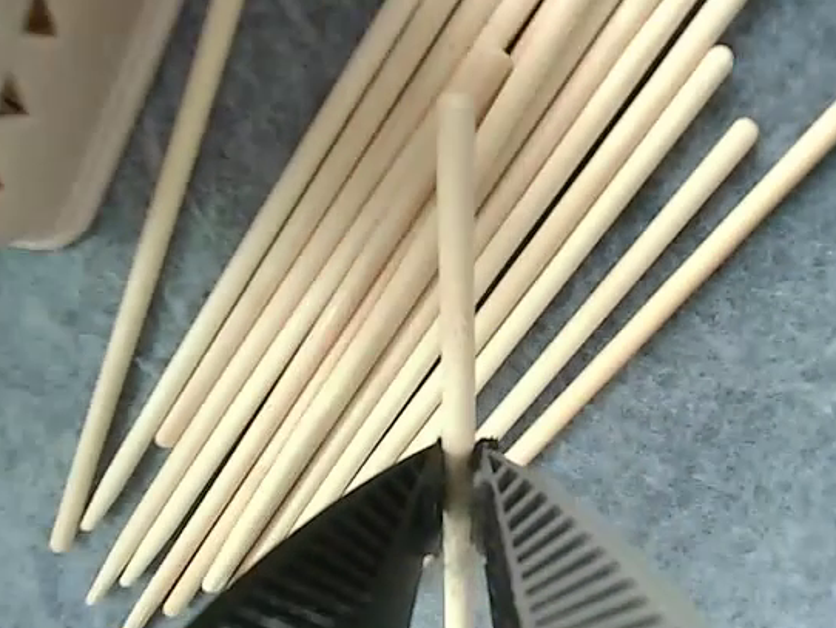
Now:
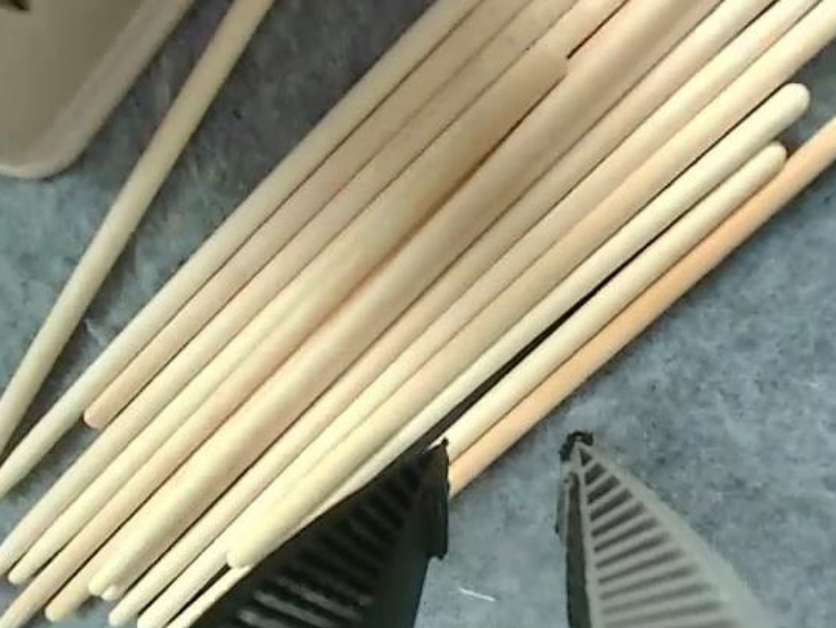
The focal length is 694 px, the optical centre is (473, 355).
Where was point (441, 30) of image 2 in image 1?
[385, 47]
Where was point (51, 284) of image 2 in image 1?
[98, 334]
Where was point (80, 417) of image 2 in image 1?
[152, 440]
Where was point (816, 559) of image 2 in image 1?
[807, 443]
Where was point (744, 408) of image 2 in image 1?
[719, 325]
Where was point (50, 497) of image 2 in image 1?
[141, 512]
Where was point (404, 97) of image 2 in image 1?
[365, 114]
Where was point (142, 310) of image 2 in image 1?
[182, 342]
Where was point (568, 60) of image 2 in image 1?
[503, 52]
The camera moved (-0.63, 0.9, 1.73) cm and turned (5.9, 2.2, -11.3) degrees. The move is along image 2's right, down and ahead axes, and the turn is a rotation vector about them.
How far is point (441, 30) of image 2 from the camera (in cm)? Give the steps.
In image 1: (385, 47)
Lens distortion: small
With the camera's turn undone = (385, 47) rotated by (-5.9, -2.2, 11.3) degrees = (415, 114)
Shift in y = 114 - 30 = 84 px
Pixels from centre = 114 - 355 = -241 px
Depth = (focal length · move down - pixels from centre · move ahead) / shift = (694 · 0.9 - (-241) · 1.73) / 84 = (624.6 - (-416.93)) / 84 = 1041.53 / 84 = 12.4 cm
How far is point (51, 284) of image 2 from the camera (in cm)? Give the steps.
In image 1: (98, 334)
Lens distortion: small
With the camera's turn undone = (98, 334) rotated by (-5.9, -2.2, 11.3) degrees = (69, 328)
Shift in y = 328 - 284 = 44 px
Pixels from centre = 328 - 355 = -27 px
Depth = (focal length · move down - pixels from centre · move ahead) / shift = (694 · 0.9 - (-27) · 1.73) / 44 = (624.6 - (-46.71)) / 44 = 671.31 / 44 = 15.3 cm
